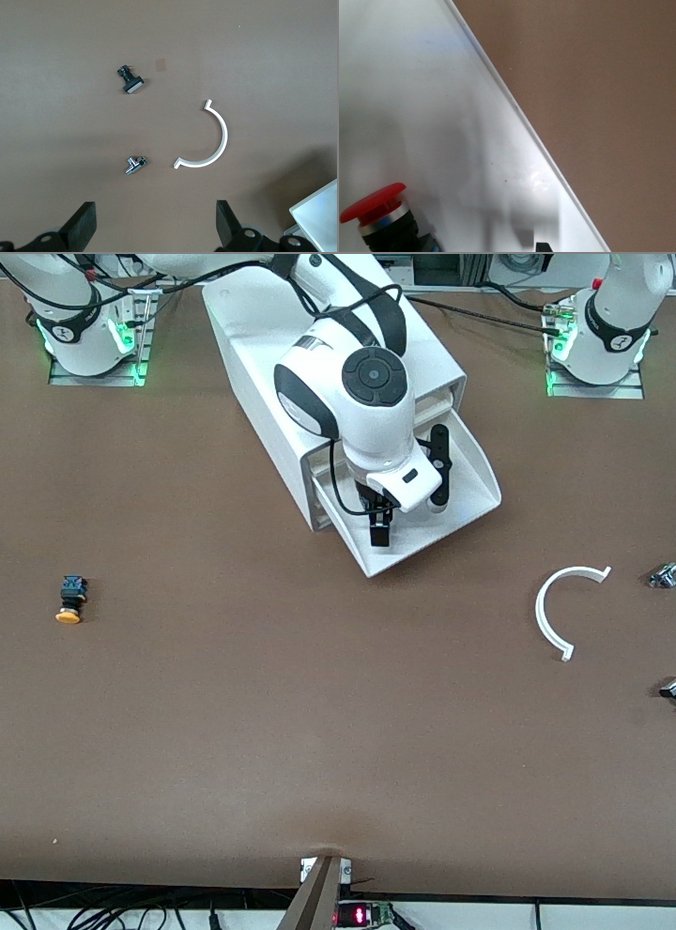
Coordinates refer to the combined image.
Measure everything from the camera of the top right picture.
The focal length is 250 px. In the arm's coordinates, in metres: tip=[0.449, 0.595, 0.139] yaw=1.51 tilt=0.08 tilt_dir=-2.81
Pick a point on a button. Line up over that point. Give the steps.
Button: at (391, 223)
Spot straight below the gripper: (463, 248)
Offset right in the picture ≈ -0.036 m
Offset up in the picture ≈ 0.026 m
Picture right, in the arm's axes = (cos(yaw), sin(yaw)) = (cos(1.51), sin(1.51)) = (0.061, 0.998)
Picture up, in the arm's axes = (-sin(yaw), cos(yaw)) = (-0.998, 0.061)
Move = offset right × picture right + offset up × picture up = -0.036 × (0.061, 0.998) + 0.026 × (-0.998, 0.061) = (-0.028, -0.034) m
Goal = tip + move = (0.449, 0.595) + (-0.028, -0.034) = (0.421, 0.561) m
Distance to move = √((-0.028)² + (-0.034)²) = 0.044 m
Already lined up (within 0.02 m)? 0.044 ≥ 0.02, so no
